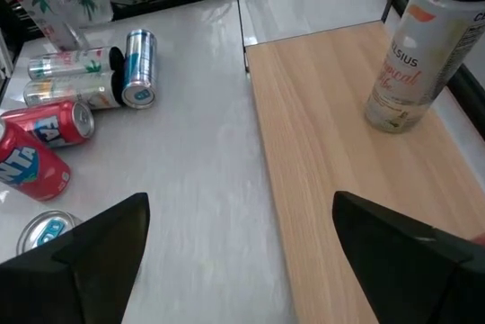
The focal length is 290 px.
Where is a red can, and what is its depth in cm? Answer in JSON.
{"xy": [58, 121], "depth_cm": 41.7}
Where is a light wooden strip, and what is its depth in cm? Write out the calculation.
Pixel: (330, 154)
Edge pixels: (273, 192), (460, 155)
Apparent size = √((460 - 273)² + (192 - 155)²) = 191 px
True size ≈ 19.9 cm
Distance from the camera = focal length × true size / apparent size = 290 × 19.9 / 191 = 30.2 cm
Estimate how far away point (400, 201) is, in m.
0.292
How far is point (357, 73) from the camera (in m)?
0.382
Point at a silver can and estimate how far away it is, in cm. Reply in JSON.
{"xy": [52, 223], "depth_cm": 24.5}
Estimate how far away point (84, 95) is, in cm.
45.3
